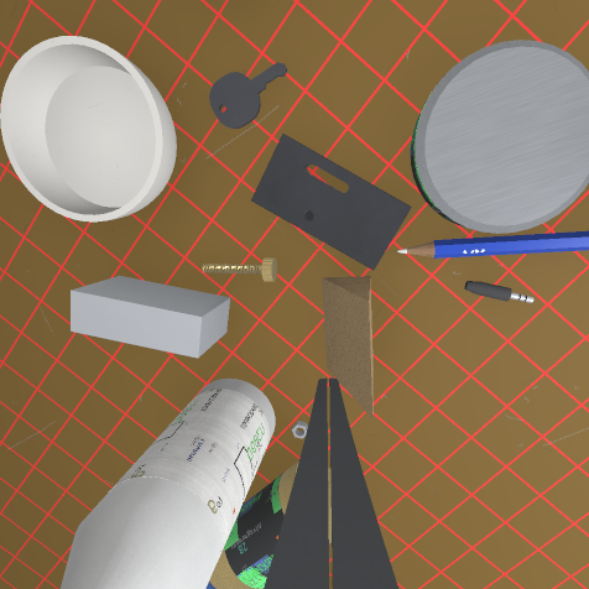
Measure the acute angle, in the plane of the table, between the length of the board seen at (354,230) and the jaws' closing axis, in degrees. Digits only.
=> 30
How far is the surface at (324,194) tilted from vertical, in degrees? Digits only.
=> 90
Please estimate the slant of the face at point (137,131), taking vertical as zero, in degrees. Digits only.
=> 90
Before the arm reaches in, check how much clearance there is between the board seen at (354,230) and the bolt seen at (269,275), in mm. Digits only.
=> 24
